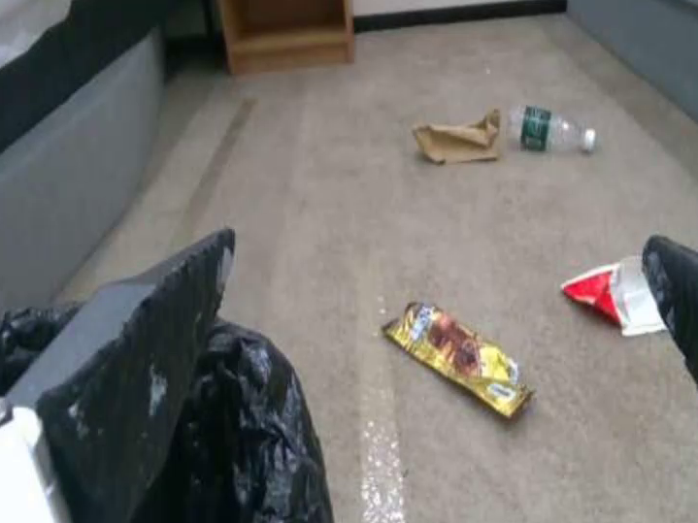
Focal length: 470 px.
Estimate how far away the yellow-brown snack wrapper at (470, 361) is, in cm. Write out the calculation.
Real size ≈ 19.0 cm
Edges: (402, 316), (528, 399)
Size in the image = √((528 - 402)² + (399 - 316)²) = 151 px
Depth = focal length · real size / size in the image = 470 · 19.0 / 151 = 59.1 cm
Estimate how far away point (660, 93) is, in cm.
116.5
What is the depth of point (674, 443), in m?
0.49
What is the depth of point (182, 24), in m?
1.67
